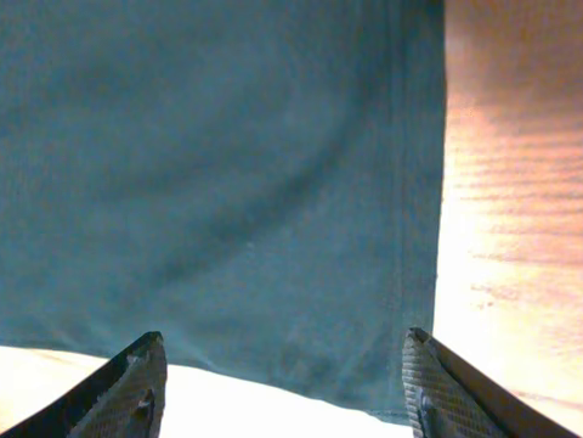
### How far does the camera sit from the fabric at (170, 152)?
19.7 cm

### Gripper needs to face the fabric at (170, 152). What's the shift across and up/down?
left: 5.6 cm / up: 1.9 cm

